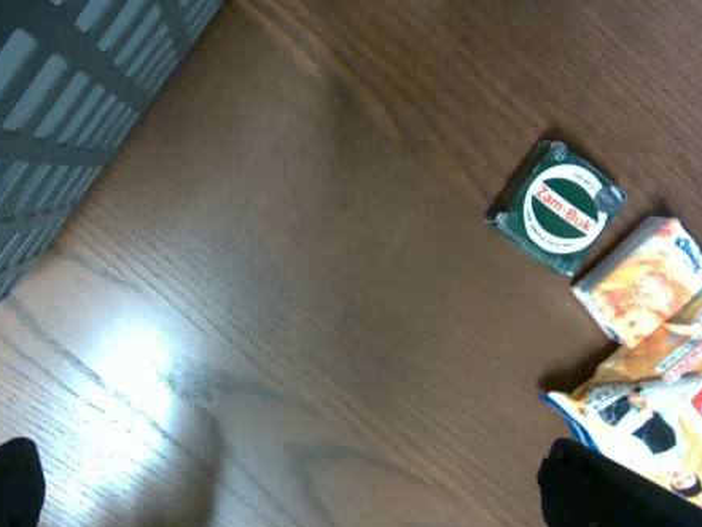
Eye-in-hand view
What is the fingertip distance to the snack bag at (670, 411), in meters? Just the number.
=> 0.338
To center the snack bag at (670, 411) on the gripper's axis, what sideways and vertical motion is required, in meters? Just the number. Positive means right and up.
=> (0.244, -0.141)
